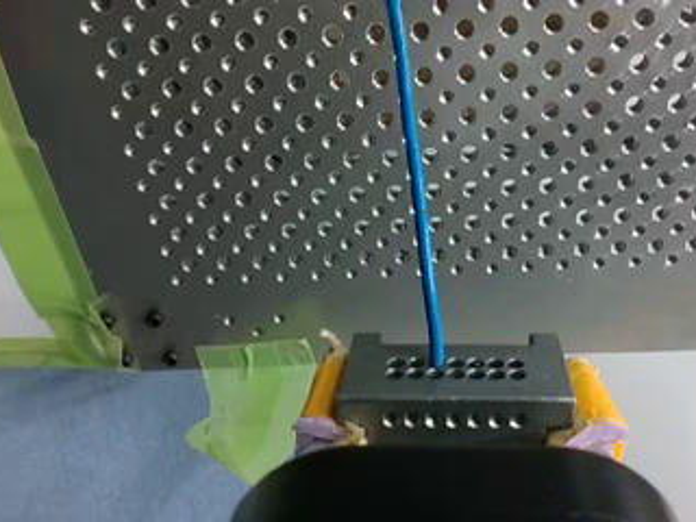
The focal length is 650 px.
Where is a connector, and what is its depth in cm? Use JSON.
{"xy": [453, 383], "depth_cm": 11.5}
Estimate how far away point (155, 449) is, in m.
0.498
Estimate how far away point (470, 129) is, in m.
0.319
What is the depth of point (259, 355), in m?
0.404
